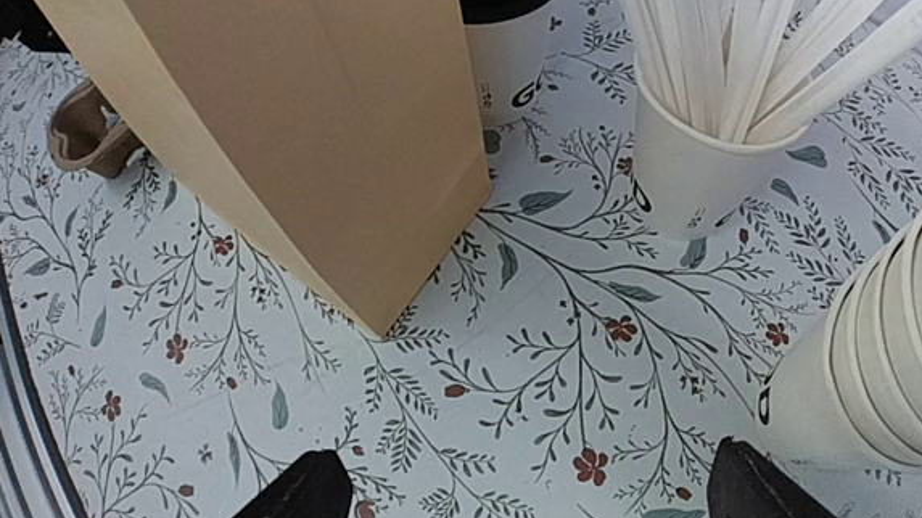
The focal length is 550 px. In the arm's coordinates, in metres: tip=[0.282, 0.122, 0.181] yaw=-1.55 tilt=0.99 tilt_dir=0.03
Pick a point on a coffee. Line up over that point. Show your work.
Coffee: pixel (504, 2)
Where the gripper would land: (530, 494)
Error right in the picture ~ -0.007 m
Error up in the picture ~ 0.215 m
Picture right, in the arm's axes = (cos(yaw), sin(yaw)) = (cos(-1.55), sin(-1.55)) = (0.021, -1.000)
Picture up, in the arm's axes = (-sin(yaw), cos(yaw)) = (1.000, 0.021)
Move = error right * picture right + error up * picture up = -0.007 * (0.021, -1.000) + 0.215 * (1.000, 0.021) = (0.215, 0.012) m
New position = tip + move = (0.282, 0.122) + (0.215, 0.012) = (0.497, 0.134) m
Length of the move = sqrt(0.215**2 + 0.012**2) = 0.215 m
Lined up before moving (within 0.02 m)? 0.215 >= 0.02, so no
